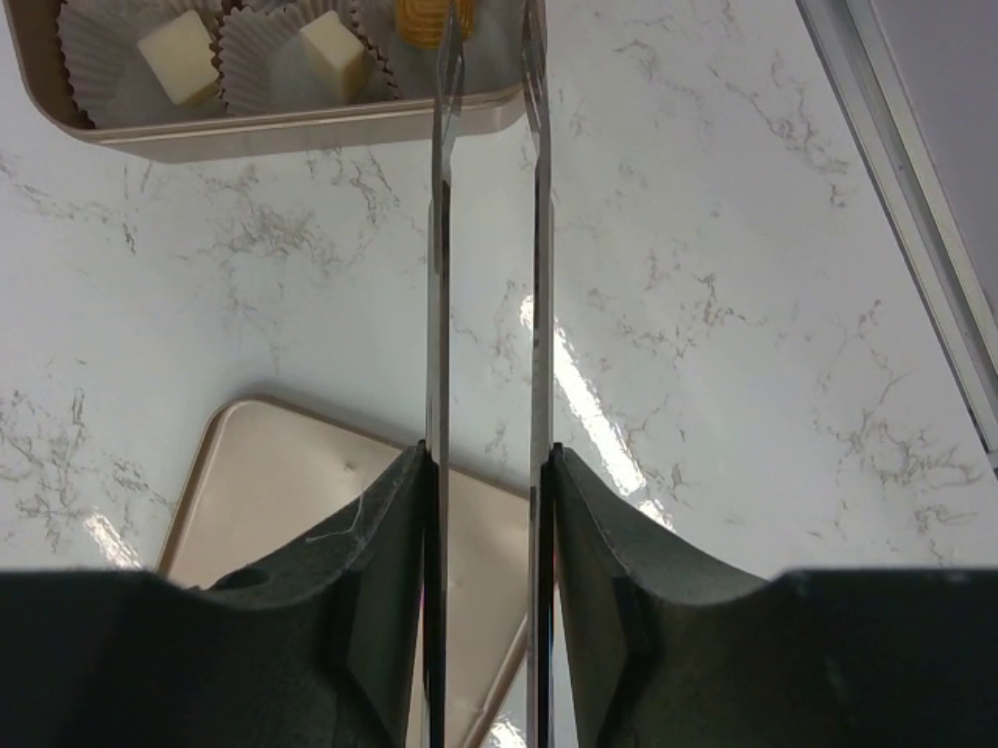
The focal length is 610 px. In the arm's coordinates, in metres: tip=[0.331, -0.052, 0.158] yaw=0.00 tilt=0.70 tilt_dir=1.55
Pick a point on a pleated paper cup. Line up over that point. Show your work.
Pleated paper cup: at (119, 92)
Where the gripper would land: (483, 368)
Error right in the picture ~ -0.150 m
Error up in the picture ~ 0.119 m
Picture right, in the arm's axes = (cos(yaw), sin(yaw)) = (cos(0.00), sin(0.00)) = (1.000, 0.000)
Picture up, in the arm's axes = (-sin(yaw), cos(yaw)) = (0.000, 1.000)
Move = error right * picture right + error up * picture up = -0.150 * (1.000, 0.000) + 0.119 * (0.000, 1.000) = (-0.150, 0.119) m
New position = tip + move = (0.331, -0.052) + (-0.150, 0.119) = (0.181, 0.067) m
Length of the move = sqrt((-0.150)**2 + 0.119**2) = 0.191 m
Lined up before moving (within 0.02 m)? 0.191 >= 0.02, so no
